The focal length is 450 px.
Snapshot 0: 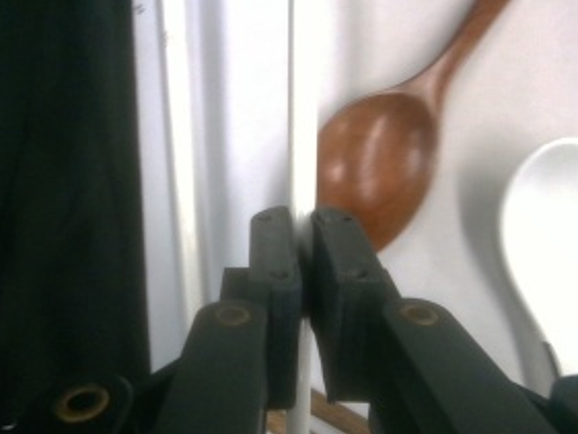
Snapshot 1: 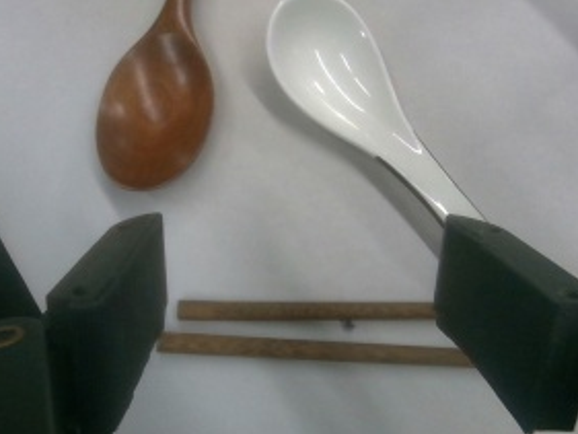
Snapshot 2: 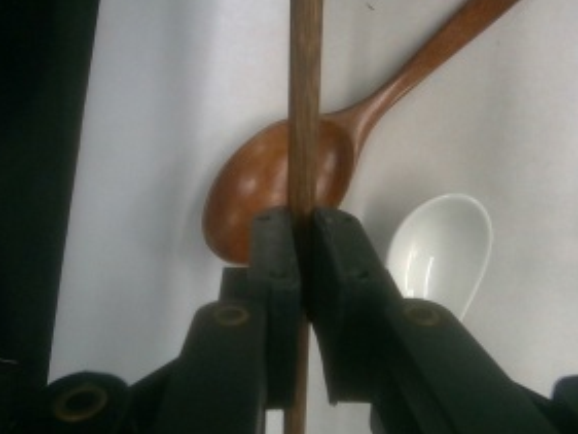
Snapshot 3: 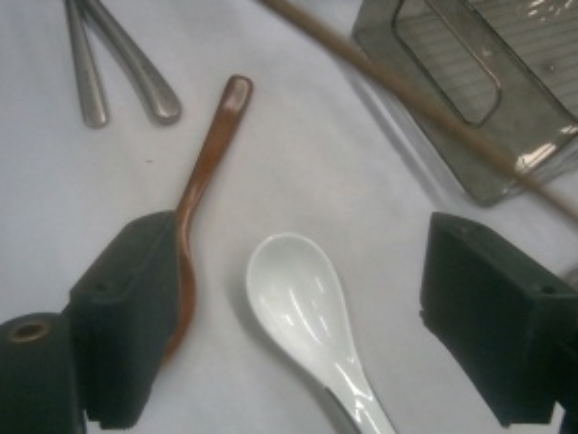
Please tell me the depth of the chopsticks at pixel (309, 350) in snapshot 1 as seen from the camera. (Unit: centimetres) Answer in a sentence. That's 15.7 centimeters.
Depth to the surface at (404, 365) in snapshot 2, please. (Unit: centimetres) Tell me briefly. Around 6.2 centimeters.
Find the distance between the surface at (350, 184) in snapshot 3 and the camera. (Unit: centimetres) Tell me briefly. 25.0 centimeters from the camera.
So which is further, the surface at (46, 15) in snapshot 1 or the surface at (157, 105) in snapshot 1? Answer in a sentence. The surface at (46, 15) in snapshot 1, it's more distant.
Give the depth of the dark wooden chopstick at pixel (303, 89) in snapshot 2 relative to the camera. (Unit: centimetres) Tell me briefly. Looks like 8.2 centimeters.
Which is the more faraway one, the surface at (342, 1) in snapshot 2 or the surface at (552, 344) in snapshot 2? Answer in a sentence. I think the surface at (552, 344) in snapshot 2.
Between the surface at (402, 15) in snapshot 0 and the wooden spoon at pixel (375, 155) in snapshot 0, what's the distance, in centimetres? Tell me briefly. roughly 6.3 centimeters
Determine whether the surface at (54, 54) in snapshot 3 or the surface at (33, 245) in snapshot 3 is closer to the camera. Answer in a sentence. The surface at (33, 245) in snapshot 3 is closest.
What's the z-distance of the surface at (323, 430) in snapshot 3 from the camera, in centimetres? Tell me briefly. 18.9 centimeters from the camera.
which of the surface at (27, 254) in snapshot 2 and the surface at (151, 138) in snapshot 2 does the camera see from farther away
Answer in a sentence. The surface at (27, 254) in snapshot 2 is more distant.
